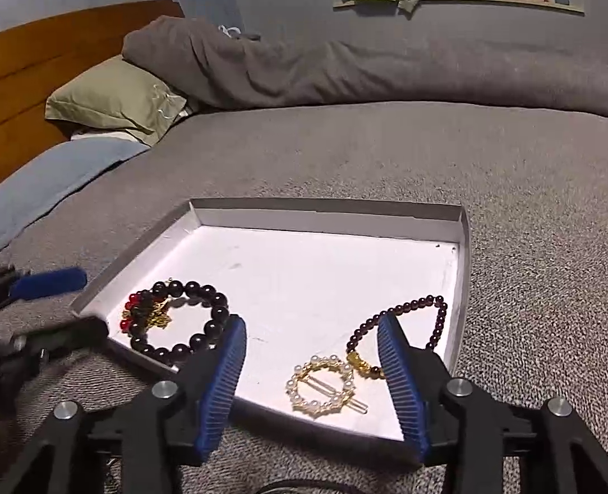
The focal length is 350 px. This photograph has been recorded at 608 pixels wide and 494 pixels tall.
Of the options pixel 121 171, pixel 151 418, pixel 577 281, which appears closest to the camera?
pixel 151 418

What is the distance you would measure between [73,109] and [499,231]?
3.728 ft

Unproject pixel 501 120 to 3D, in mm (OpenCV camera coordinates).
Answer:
(355, -225, 517)

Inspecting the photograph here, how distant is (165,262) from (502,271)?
0.312m

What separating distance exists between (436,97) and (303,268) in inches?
22.96

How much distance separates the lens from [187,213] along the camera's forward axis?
14.65 inches

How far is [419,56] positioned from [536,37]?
62.70 inches

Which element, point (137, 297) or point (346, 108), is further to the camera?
point (346, 108)

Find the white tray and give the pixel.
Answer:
[459,231]

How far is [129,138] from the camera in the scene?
806mm

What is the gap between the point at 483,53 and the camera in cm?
63.0

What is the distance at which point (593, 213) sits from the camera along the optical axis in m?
0.254

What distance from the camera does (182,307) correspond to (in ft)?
0.898

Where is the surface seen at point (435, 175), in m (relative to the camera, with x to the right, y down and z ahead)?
(0.159, -0.086, 0.391)

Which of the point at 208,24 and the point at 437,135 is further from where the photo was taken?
the point at 208,24

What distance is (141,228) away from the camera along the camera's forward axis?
42.0 centimetres

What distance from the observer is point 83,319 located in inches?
5.74

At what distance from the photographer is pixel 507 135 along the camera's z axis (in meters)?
0.457
